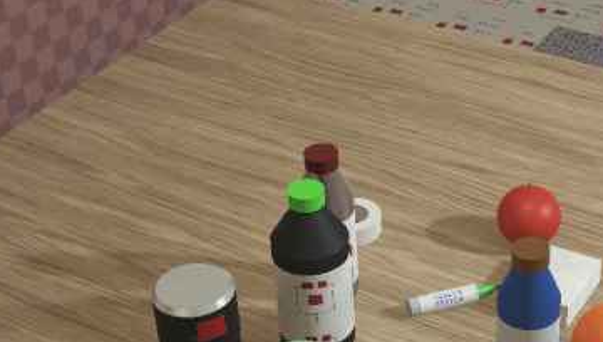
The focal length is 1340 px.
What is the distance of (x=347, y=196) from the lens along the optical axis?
116.7 cm

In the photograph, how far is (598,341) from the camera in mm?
1065

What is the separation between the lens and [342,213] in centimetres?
116.6

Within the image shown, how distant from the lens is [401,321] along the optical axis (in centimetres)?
118.9

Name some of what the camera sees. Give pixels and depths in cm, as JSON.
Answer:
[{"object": "marker", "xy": [448, 299], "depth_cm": 118.8}, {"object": "bottle", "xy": [312, 270], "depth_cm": 109.8}]
